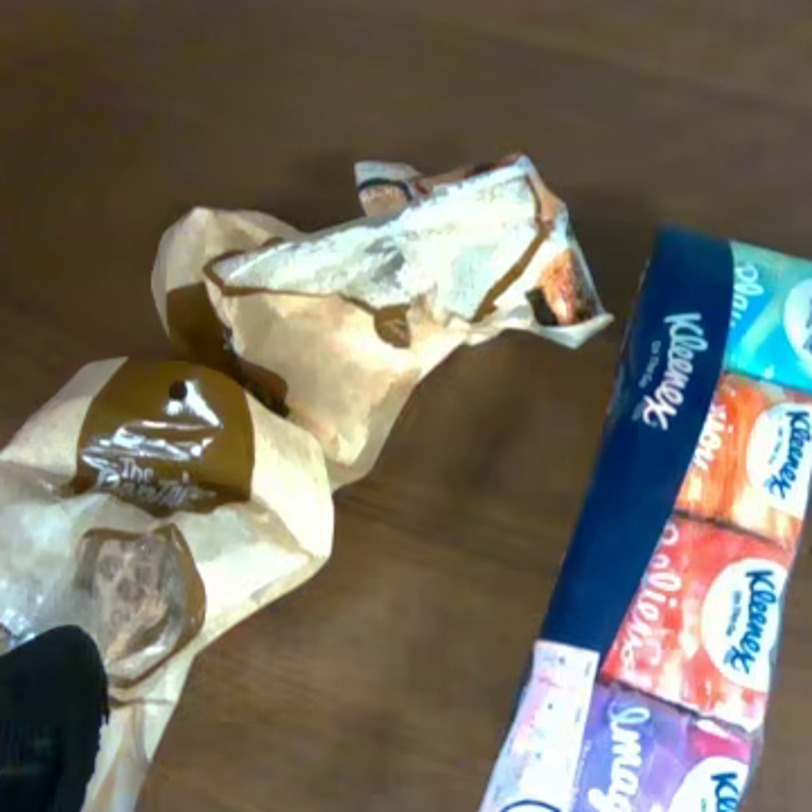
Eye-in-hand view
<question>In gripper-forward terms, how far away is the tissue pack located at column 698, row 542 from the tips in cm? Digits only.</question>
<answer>10.8</answer>
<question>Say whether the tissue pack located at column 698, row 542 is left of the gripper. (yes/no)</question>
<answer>no</answer>
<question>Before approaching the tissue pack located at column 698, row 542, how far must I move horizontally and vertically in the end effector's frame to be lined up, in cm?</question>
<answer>6.1 right; 6.0 down</answer>
